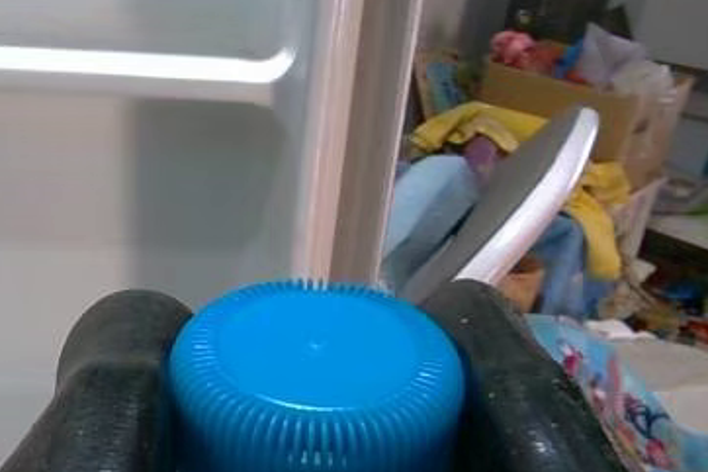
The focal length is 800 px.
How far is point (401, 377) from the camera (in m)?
0.075
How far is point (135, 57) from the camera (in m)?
0.321
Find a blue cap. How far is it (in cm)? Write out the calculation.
Position in the image: (319, 394)
Opposite edges: (178, 423), (454, 423)
Apparent size = 454 - 178 = 276 px
Real size ≈ 2.6 cm
Distance from the camera = focal length · real size / apparent size = 800 · 2.6 / 276 = 7.5 cm
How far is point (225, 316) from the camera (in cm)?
8.2
